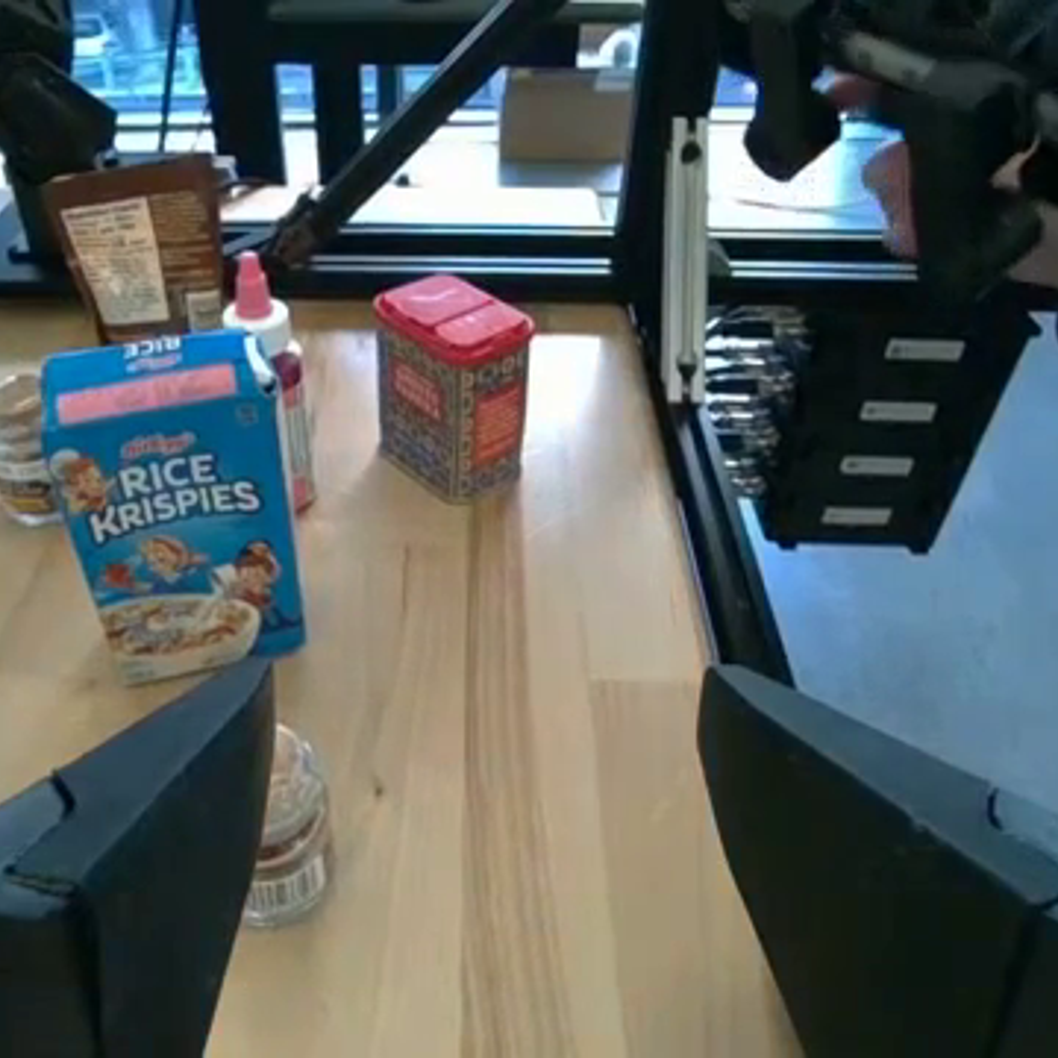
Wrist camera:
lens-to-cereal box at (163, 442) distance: 30 centimeters
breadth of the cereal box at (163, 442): 7 centimeters
